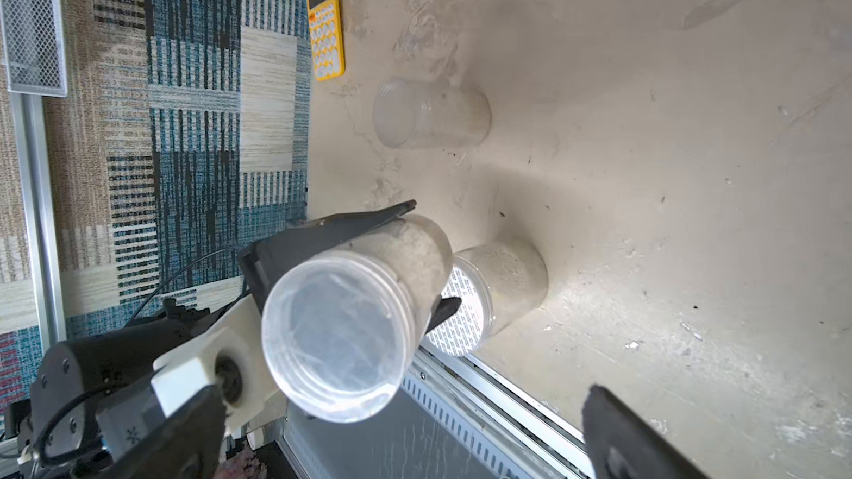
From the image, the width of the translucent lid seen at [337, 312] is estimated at 5 cm.
